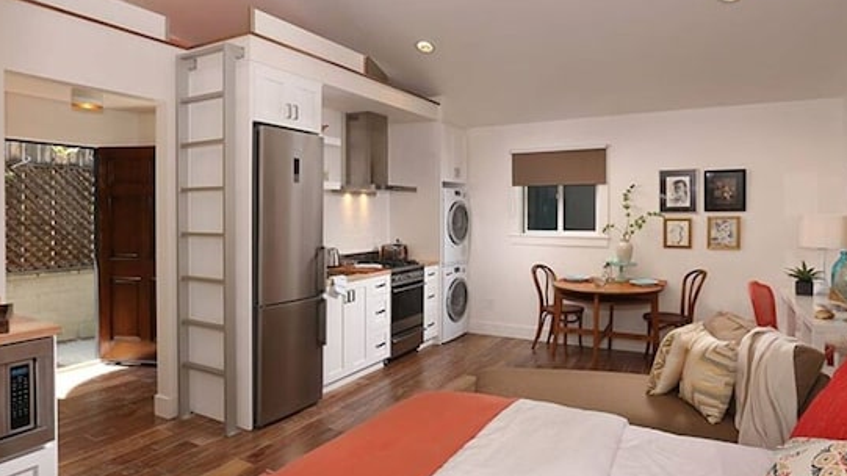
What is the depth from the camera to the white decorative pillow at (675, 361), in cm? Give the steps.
Edges: (691, 323), (651, 395)
Real span across the view ≈ 40.4 cm
Span in pixels = √((691 − 651)² + (395 − 323)²) = 82 px
Focal length ≈ 530 px
Depth = focal length × real span ÷ span in pixels = 530 × 40.4 ÷ 82 = 261.1 cm
